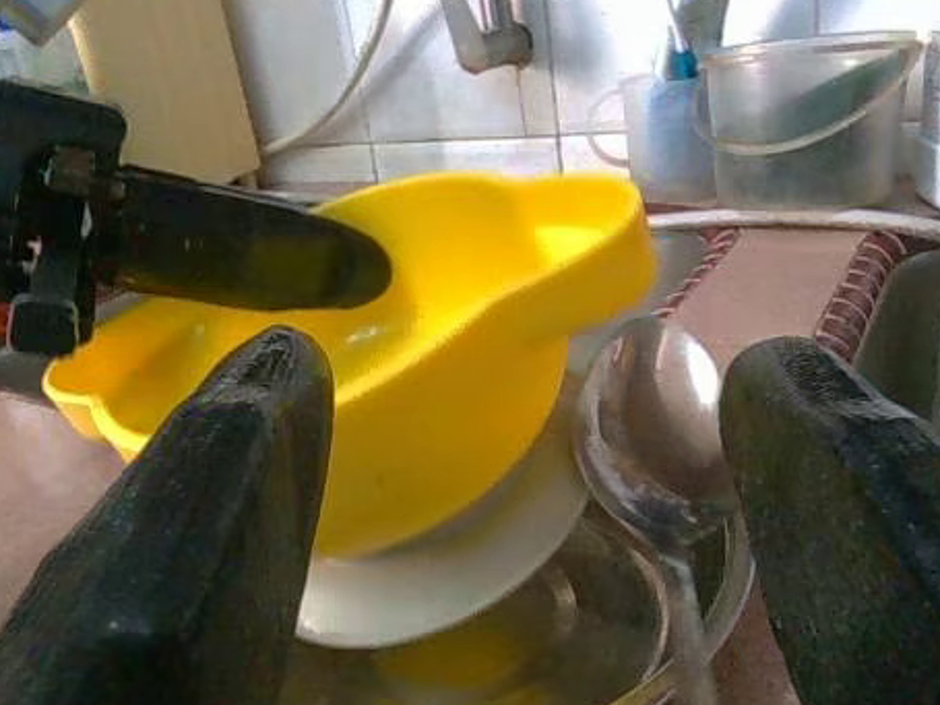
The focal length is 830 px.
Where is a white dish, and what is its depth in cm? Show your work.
Location: (401, 594)
Opposite edges: (320, 644), (570, 461)
Span in pixels = sqrt((570 - 320)^2 + (644 - 461)^2) = 310 px
True span: about 6.9 cm
Depth = focal length * true span / span in pixels = 830 * 6.9 / 310 = 18.5 cm
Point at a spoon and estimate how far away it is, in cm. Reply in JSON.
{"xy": [641, 468], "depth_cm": 18.9}
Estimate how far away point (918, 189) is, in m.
0.461
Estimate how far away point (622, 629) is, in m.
0.201
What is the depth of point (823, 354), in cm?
9.2
